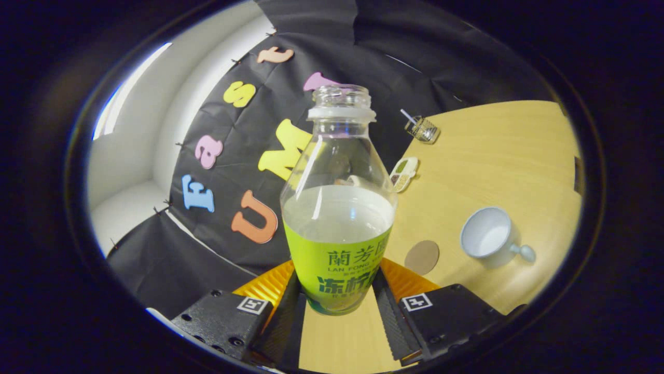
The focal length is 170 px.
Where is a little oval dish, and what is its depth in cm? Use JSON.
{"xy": [403, 173], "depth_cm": 62.4}
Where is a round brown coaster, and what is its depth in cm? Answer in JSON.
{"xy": [422, 257], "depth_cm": 32.0}
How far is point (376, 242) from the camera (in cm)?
7.8
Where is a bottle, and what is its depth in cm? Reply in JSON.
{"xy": [338, 208], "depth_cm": 7.3}
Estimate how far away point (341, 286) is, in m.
0.085
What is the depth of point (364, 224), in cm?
7.4
